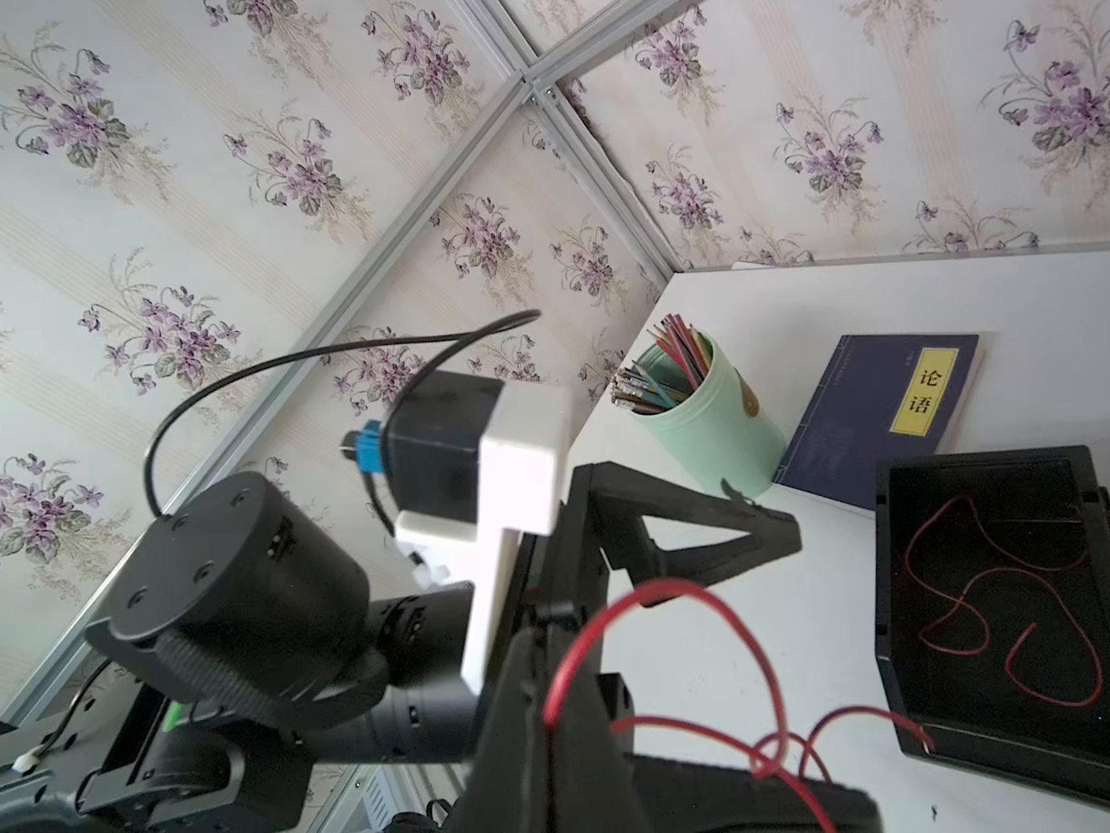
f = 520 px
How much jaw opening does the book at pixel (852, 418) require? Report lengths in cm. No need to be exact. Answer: 12 cm, roughly.
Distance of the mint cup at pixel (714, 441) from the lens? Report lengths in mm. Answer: That's 507 mm.
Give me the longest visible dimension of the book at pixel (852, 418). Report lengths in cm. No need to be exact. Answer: That's around 18 cm.
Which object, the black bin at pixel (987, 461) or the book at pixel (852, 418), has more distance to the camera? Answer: It's the book.
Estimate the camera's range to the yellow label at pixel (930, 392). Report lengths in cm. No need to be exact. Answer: Maybe 48 cm.
